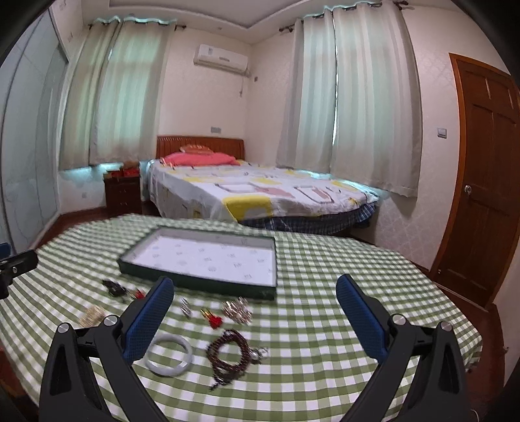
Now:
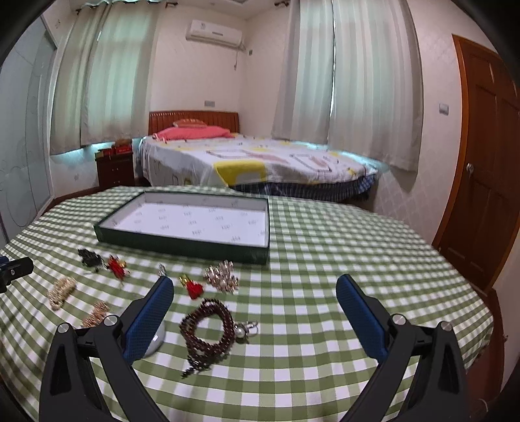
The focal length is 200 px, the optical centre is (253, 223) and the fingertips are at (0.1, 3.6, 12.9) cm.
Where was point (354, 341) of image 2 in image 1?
[345, 361]
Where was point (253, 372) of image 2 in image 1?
[265, 386]
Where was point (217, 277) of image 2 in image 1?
[234, 311]
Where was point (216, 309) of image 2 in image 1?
[234, 337]
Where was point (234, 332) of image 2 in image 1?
[250, 355]
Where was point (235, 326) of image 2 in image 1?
[250, 350]
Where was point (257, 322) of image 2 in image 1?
[268, 347]
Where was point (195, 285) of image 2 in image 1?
[216, 318]
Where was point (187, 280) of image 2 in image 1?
[208, 313]
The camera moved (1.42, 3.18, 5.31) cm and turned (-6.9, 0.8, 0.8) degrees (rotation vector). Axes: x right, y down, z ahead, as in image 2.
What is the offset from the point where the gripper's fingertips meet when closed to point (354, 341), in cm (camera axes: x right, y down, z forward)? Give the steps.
In image 1: (345, 361)
Lens distortion: too large to triangulate
Depth by eye: about 17.3 cm
Right of the camera: about 11.3 cm
Down from the camera: about 13.2 cm
From the fingertips = (right, down, depth) - fingertips = (11.3, 13.2, 17.3) - (0.1, 3.6, 12.9) = (11.2, 9.6, 4.4) cm
Between the fingers? no
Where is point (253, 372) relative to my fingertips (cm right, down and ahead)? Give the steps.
In image 1: (265, 386)
Lens distortion: too large to triangulate
Depth by eye: about 14.5 cm
Right of the camera: about 0.0 cm
Down from the camera: about 13.7 cm
From the fingertips = (right, down, depth) - fingertips = (0.0, 13.7, 14.5) - (0.1, 3.6, 12.9) = (-0.1, 10.1, 1.6) cm
Between the fingers? no
